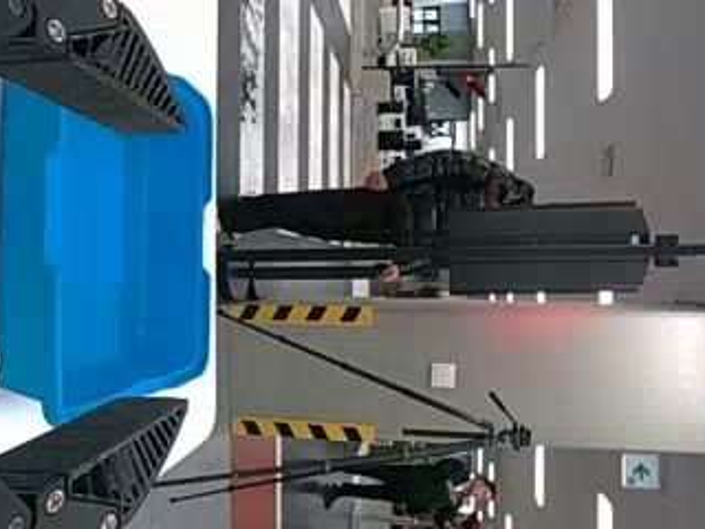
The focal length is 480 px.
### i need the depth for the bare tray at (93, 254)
0.49 m

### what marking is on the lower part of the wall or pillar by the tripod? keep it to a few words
yellow and black diagonal stripes

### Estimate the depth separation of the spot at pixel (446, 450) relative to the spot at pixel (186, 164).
0.94 m

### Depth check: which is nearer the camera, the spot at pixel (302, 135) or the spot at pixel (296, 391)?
the spot at pixel (296, 391)

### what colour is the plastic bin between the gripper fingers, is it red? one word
Blue

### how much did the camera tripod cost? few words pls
can't tell from a photo

